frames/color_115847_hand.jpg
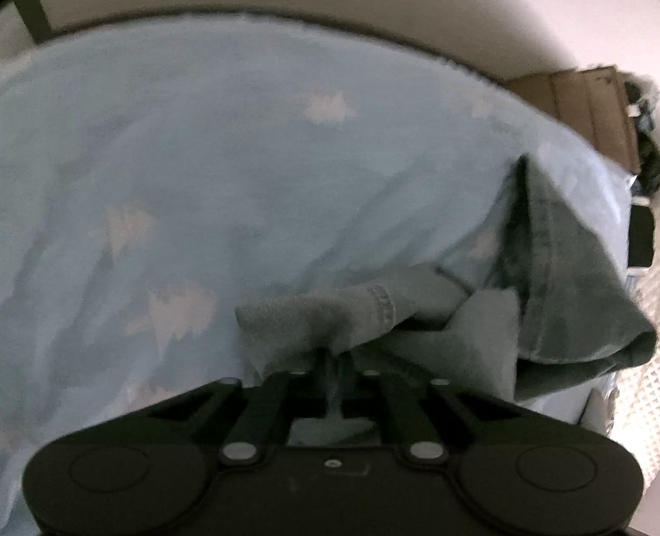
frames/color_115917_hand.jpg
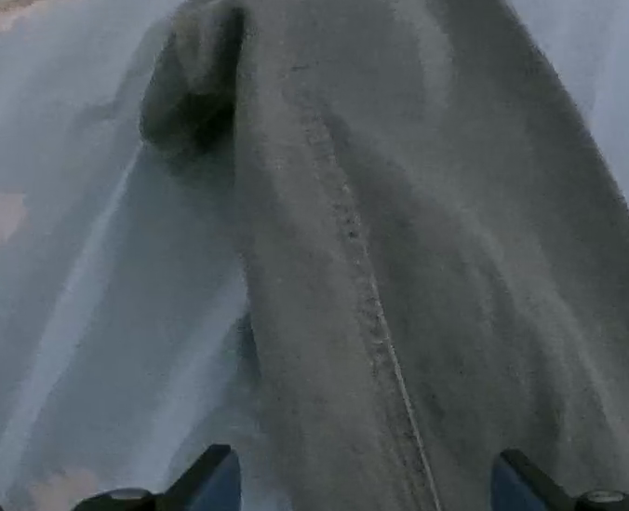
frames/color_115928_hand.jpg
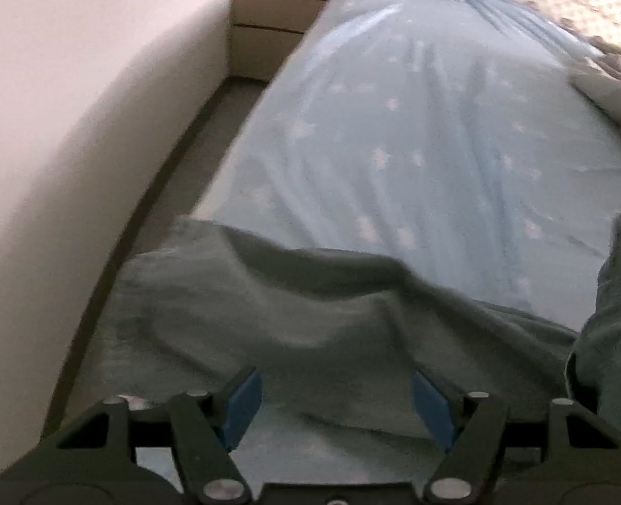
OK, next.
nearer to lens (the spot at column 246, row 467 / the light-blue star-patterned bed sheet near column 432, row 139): spot at column 246, row 467
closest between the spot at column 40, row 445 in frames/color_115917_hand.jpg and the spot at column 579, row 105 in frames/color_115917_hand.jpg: spot at column 40, row 445 in frames/color_115917_hand.jpg
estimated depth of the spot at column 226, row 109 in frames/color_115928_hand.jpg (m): 1.349
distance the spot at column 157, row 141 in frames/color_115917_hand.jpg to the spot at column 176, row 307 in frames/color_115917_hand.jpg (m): 0.074
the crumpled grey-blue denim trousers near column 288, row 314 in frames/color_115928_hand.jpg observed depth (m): 0.317
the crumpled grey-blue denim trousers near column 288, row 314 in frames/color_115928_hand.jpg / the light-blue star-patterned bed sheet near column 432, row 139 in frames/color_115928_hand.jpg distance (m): 0.379
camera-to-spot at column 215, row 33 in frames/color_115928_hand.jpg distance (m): 1.135
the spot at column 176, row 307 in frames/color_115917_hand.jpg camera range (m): 0.295
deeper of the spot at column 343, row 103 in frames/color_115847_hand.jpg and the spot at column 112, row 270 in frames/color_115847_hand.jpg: spot at column 343, row 103 in frames/color_115847_hand.jpg
